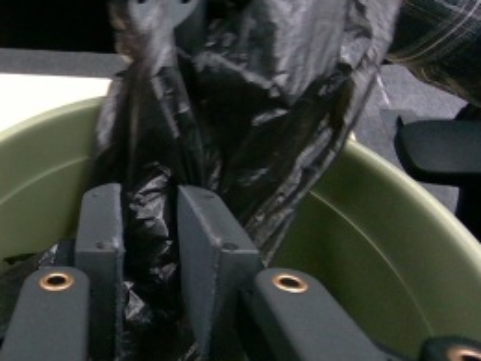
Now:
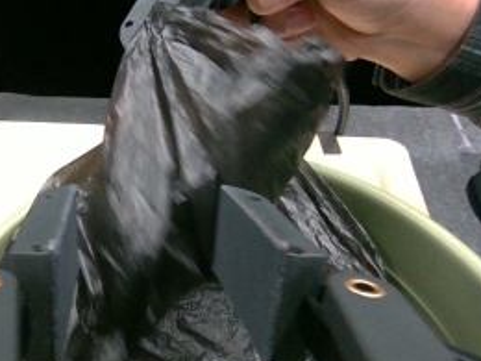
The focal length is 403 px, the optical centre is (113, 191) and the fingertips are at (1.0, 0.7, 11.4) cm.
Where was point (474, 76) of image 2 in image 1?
[422, 23]
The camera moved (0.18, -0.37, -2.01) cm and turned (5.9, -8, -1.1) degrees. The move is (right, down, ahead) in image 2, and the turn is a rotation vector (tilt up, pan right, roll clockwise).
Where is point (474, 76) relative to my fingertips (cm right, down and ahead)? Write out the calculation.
In image 1: (422, 23)
Lens distortion: small
Corrected for the turn = (422, 23) rotated by (-5.9, 8, 1.1) degrees = (511, 59)
Parallax in x = 511 - 474 = 37 px
Pixels from centre = 511 - 113 = 398 px
Depth = (focal length · move right - pixels from centre · move ahead) / parallax = (403 · 0.18 - 398 · (-2.01)) / 37 = (72.54 - (-799.98)) / 37 = 872.52 / 37 = 23.6 cm
Right of the camera ≈ 21.4 cm
Down from the camera ≈ -6.8 cm
From the fingertips = (right, down, depth) - fingertips = (21.4, -6.8, 23.6) - (1.0, 0.7, 11.4) = (20.4, -7.5, 12.2) cm
Is that point where the fingertips would close? no
